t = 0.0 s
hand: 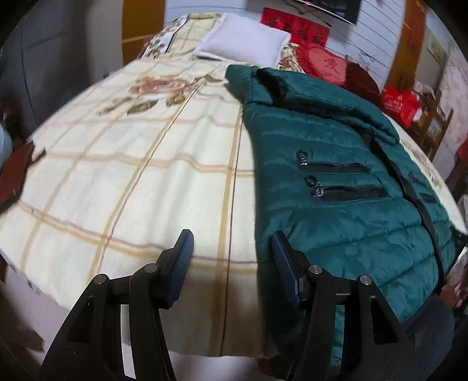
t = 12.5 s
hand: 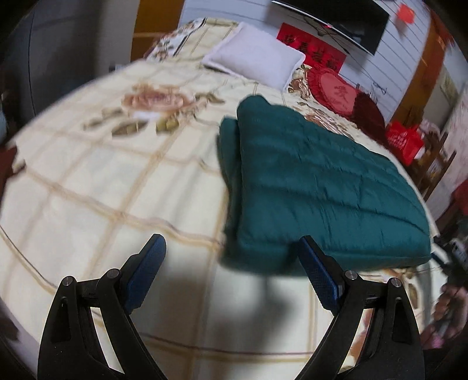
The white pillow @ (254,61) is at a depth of 623 millimetres.
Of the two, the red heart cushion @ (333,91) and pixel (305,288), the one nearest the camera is pixel (305,288).
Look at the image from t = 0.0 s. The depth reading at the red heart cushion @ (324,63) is 843 millimetres.
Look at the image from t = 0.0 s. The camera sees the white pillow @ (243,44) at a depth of 619 millimetres.
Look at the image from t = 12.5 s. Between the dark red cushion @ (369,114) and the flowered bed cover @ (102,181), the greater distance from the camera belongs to the dark red cushion.
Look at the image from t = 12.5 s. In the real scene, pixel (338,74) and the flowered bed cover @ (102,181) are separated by 1396 millimetres, point to point.
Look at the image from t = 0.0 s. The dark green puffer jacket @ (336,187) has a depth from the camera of 150 millimetres.
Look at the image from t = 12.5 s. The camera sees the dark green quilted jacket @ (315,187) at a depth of 142 millimetres.
